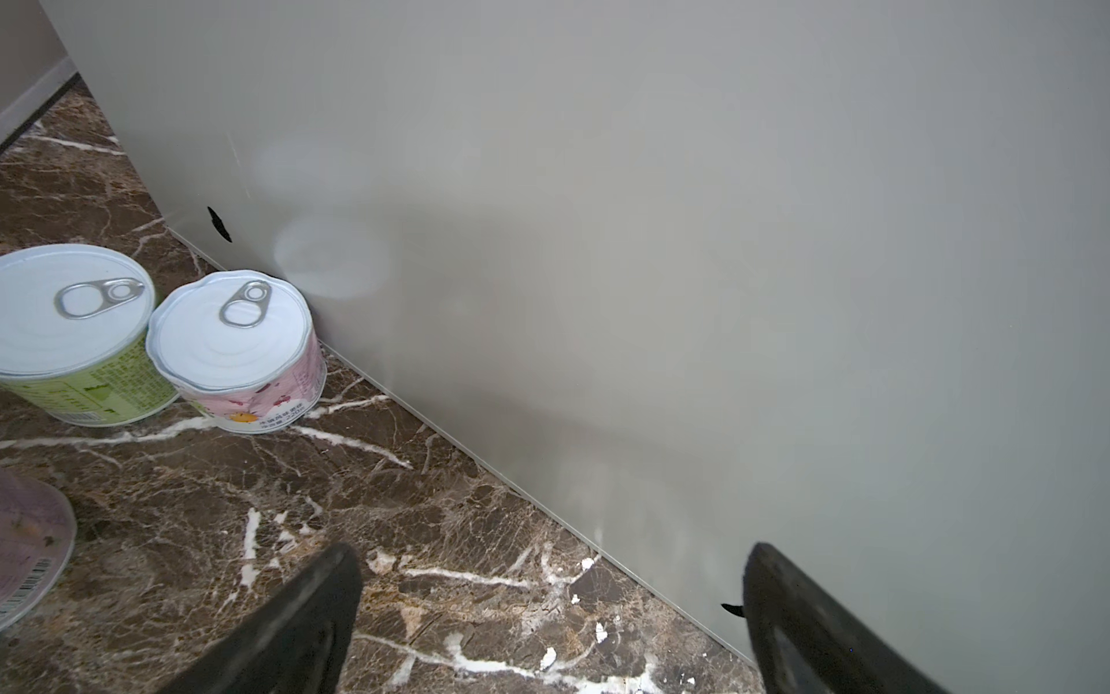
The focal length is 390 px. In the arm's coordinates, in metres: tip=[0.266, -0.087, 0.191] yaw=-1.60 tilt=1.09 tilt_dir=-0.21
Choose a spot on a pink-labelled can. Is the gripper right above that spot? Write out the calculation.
Pink-labelled can: at (233, 345)
Going straight down, the gripper lands at: (445, 606)
Offset right in the picture ≈ -0.139 m
Offset up in the picture ≈ 0.112 m
Picture right, in the arm's axes = (cos(yaw), sin(yaw)) = (cos(-1.60), sin(-1.60)) = (-0.029, -1.000)
Picture up, in the arm's axes = (-sin(yaw), cos(yaw)) = (1.000, -0.029)
Move = offset right * picture right + offset up * picture up = -0.139 * (-0.029, -1.000) + 0.112 * (1.000, -0.029) = (0.116, 0.136) m
New position = tip + move = (0.266, -0.087) + (0.116, 0.136) = (0.382, 0.049) m
Distance to move = sqrt(0.116^2 + 0.136^2) = 0.179 m
Lined up (within 0.02 m)? 0.179 >= 0.02, so no
